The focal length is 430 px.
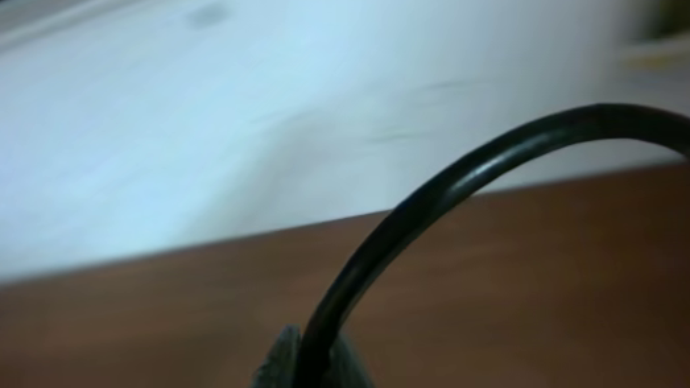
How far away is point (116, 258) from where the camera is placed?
0.697 metres

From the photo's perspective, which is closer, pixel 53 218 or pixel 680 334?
pixel 680 334

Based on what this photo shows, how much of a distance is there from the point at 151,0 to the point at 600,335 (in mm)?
546

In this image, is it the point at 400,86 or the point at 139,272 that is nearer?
the point at 400,86

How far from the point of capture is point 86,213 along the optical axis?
0.625m

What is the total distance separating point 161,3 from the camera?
0.383 metres

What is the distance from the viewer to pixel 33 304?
0.680m

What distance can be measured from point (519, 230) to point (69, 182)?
0.603m

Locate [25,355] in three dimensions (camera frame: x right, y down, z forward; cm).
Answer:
(-48.5, 24.6, 61.6)

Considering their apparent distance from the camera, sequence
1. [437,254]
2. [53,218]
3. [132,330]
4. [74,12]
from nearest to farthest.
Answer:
[74,12] < [437,254] < [132,330] < [53,218]

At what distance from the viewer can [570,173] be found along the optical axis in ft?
1.850

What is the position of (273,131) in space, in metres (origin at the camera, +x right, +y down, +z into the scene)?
(-0.085, -0.074, 0.502)

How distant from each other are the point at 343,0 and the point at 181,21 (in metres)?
0.155

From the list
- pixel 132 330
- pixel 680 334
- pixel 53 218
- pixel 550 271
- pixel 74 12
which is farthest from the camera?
pixel 53 218

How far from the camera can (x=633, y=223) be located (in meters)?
0.510

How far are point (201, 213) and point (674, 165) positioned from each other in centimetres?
62.3

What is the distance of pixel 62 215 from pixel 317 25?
50.5 cm

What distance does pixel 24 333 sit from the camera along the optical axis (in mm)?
645

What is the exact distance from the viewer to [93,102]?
0.465m

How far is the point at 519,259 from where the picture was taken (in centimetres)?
51.9

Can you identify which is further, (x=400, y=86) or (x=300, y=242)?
(x=300, y=242)

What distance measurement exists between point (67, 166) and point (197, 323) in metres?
0.273

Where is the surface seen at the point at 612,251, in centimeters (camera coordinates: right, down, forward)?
(29.9, 6.4, 49.7)
